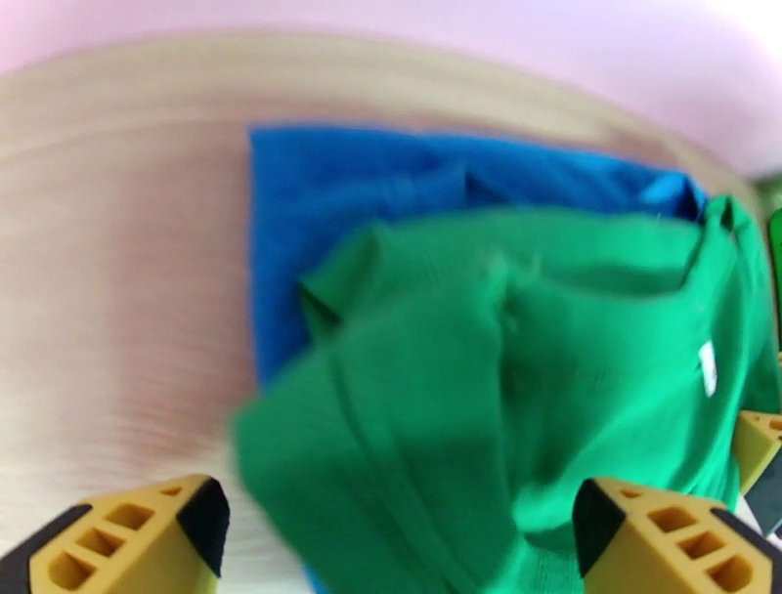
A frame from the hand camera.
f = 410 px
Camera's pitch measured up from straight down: 21 degrees
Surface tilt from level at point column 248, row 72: 0 degrees
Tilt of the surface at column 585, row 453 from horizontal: 23 degrees
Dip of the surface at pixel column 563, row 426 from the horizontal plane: 25 degrees
